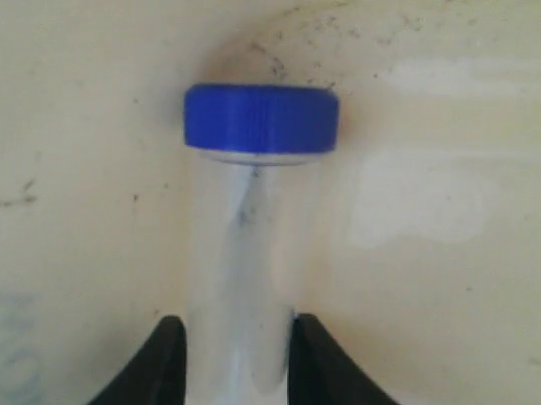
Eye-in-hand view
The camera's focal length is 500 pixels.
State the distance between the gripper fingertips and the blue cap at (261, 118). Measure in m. Looks like 0.058 m.
